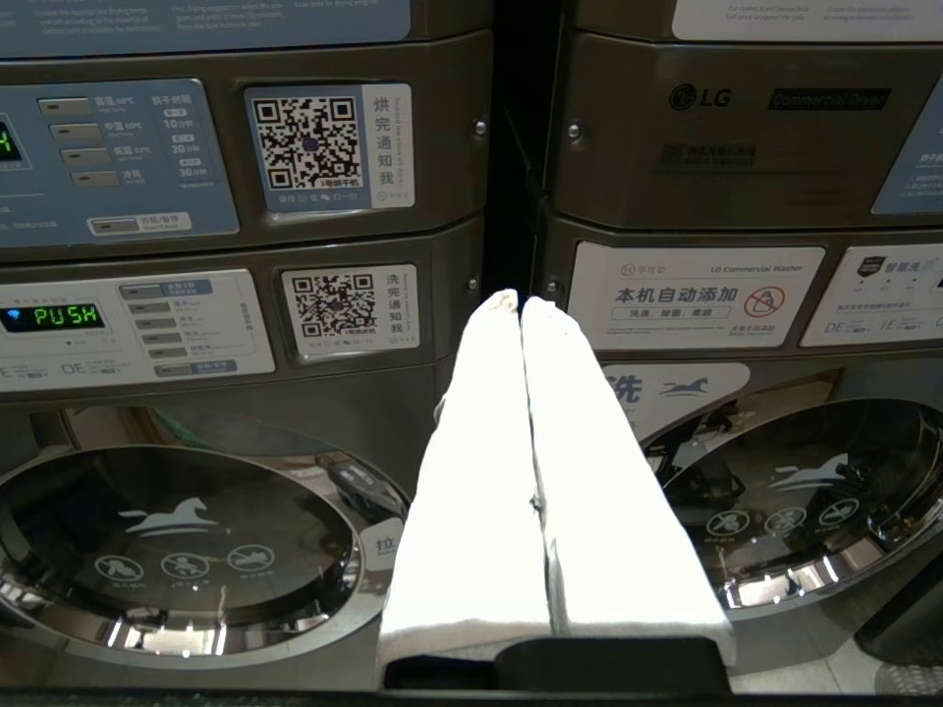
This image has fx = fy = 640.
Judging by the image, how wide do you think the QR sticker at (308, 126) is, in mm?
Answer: I'd say 63 mm.
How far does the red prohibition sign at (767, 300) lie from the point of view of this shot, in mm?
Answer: The camera is 536 mm from the red prohibition sign at (767, 300).
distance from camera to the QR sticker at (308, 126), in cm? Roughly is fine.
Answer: Close to 40 cm.
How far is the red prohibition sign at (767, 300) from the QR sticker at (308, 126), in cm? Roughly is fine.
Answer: That's roughly 39 cm.
